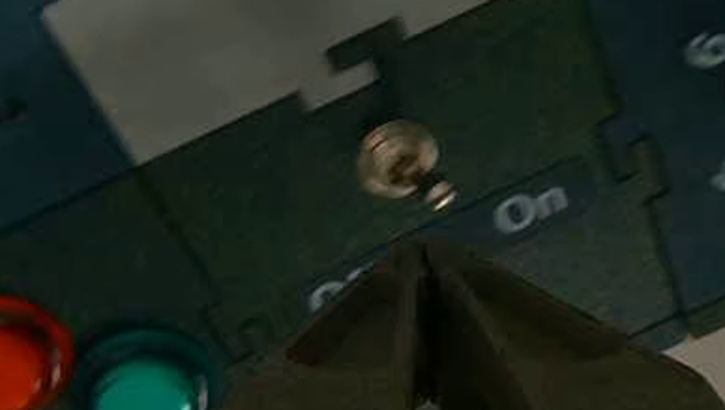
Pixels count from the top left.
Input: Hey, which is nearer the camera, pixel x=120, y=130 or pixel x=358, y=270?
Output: pixel x=120, y=130
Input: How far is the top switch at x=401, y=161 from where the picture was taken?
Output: approximately 17.8 centimeters
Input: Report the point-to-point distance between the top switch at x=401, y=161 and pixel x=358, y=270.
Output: approximately 3.0 centimeters
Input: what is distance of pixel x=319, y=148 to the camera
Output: approximately 17.6 centimeters
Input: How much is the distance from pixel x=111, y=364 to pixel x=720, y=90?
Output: approximately 15.3 centimeters
